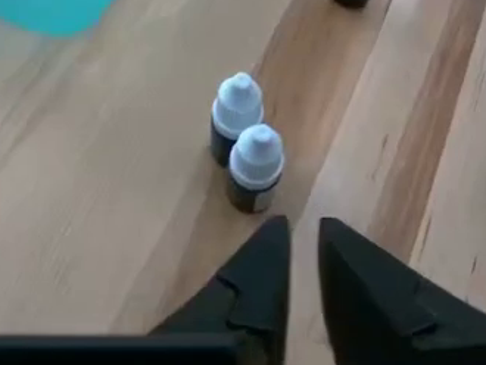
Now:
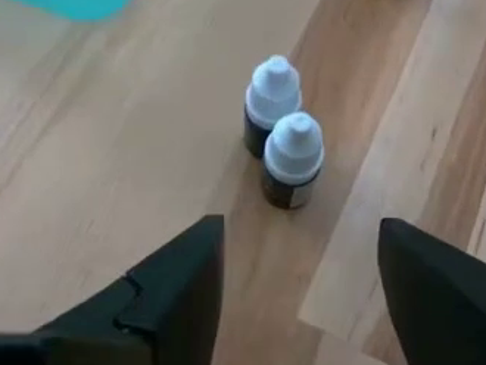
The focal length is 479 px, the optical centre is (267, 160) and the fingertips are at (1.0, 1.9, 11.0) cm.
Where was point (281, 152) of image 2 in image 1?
[245, 161]
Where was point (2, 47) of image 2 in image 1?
out of view
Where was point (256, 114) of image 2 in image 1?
[222, 124]
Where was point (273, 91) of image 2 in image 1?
[237, 104]
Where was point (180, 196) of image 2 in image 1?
[151, 202]
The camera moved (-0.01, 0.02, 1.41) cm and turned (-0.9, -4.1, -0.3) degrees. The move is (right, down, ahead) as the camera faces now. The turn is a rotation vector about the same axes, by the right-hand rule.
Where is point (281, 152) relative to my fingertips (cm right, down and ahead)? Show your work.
Same point in image 1: (245, 161)
Lens distortion: small
Without the rotation = (245, 161) rotated by (0.9, 4.1, 0.3) degrees = (279, 153)
Shift in x = 279 − 281 = -2 px, too small to triangulate
Depth by eye ≈ 13.6 cm
Right of the camera = (x − centre x) × depth ÷ focal length = (281 − 267) × 13.6 ÷ 479 = 0.4 cm
Down from the camera = (y − centre y) × depth ÷ focal length = (152 − 160) × 13.6 ÷ 479 = -0.2 cm
From the fingertips = (right, down, depth) − fingertips = (0.4, -0.2, 13.6) − (1.0, 1.9, 11.0) = (-0.6, -2.1, 2.6) cm
Between the fingers? no
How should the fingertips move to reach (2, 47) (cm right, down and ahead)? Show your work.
Same point in image 1: out of view, so can't triangulate
Depth by eye ≈ 19.5 cm
Right of the camera = (x − centre x) × depth ÷ focal length = (2 − 267) × 19.5 ÷ 479 = -10.8 cm
Down from the camera = (y − centre y) × depth ÷ focal length = (47 − 160) × 19.5 ÷ 479 = -4.6 cm
From the fingertips = (right, down, depth) − fingertips = (-10.8, -4.6, 19.5) − (1.0, 1.9, 11.0) = (-11.8, -6.5, 8.5) cm
Between the fingers? no
